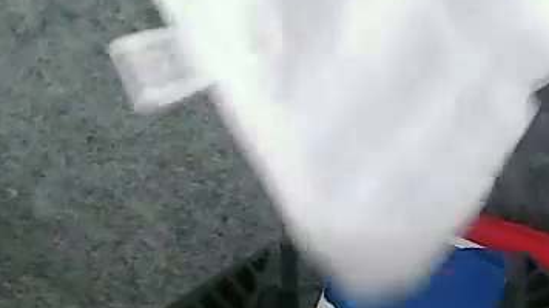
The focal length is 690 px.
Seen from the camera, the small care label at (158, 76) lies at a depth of 21.2 centimetres.
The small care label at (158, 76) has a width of 2.1 centimetres.
